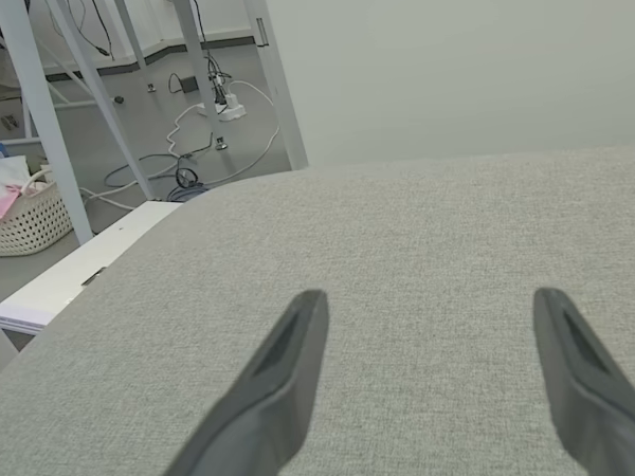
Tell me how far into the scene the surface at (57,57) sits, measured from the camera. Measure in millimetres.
2698

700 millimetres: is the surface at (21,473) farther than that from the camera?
Nope

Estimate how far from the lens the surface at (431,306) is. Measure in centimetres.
28

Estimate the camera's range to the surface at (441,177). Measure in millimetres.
422

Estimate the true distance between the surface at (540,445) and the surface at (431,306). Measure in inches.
4

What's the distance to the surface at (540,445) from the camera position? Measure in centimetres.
20

